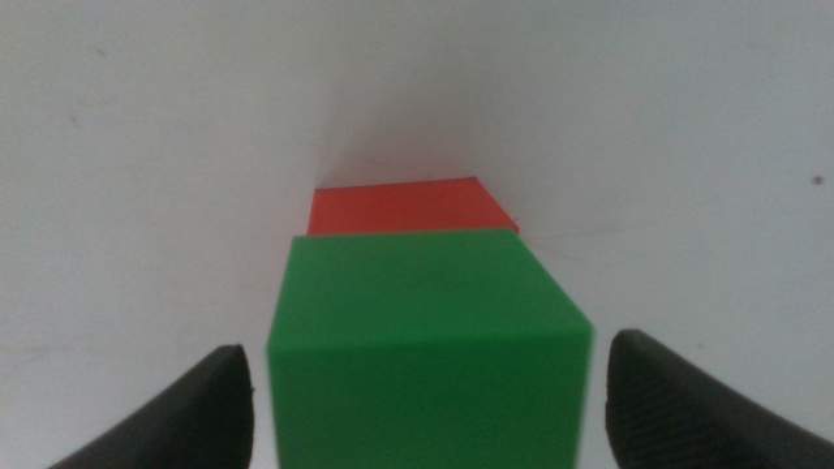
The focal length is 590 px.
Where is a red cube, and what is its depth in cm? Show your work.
Pixel: (407, 206)
Edge pixels: (311, 207), (499, 205)
Size in pixels = sqrt((499 - 311)^2 + (207 - 205)^2) = 188 px
True size ≈ 5.0 cm
Distance = focal length * true size / size in pixels = 590 * 5.0 / 188 = 15.7 cm
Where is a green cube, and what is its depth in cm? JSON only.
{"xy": [428, 345], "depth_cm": 8.1}
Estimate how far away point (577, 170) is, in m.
0.176
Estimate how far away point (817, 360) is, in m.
0.215
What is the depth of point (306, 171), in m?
0.165
